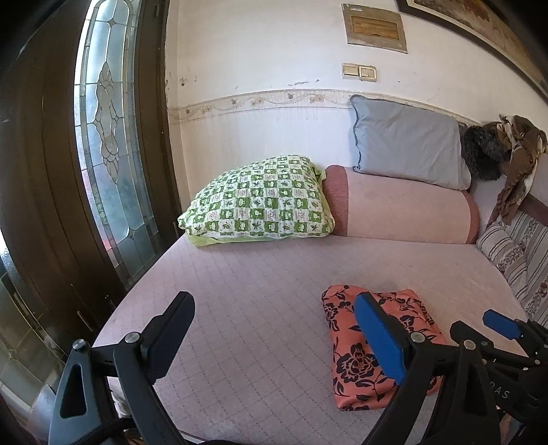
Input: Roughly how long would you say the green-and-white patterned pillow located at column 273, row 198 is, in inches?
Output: It comes to about 18.5 in.
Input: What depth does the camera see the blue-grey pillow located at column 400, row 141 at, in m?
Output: 0.722 m, roughly.
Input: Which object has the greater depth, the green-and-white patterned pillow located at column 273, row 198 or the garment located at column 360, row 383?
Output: The green-and-white patterned pillow is further away.
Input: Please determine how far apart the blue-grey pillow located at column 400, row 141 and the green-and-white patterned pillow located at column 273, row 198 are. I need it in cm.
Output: About 62.1 cm, straight-line.
